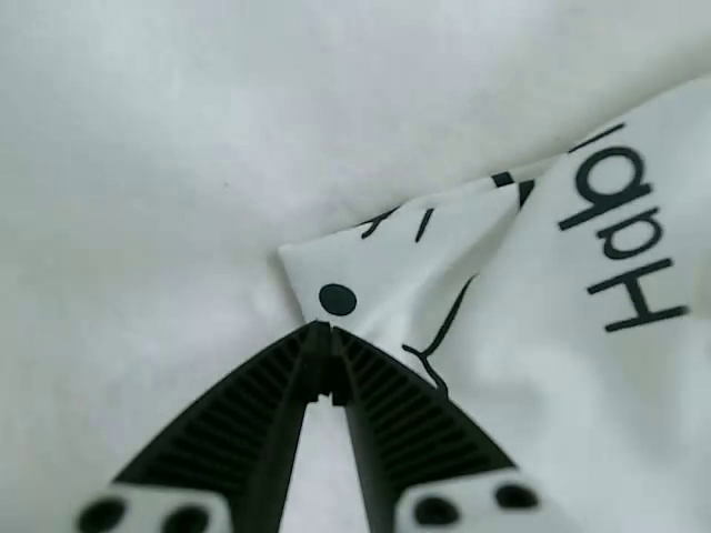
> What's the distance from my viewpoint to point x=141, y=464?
3.3 in
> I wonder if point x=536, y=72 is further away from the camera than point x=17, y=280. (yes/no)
No
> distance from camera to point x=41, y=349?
6.3 in
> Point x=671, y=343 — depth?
6.1 in
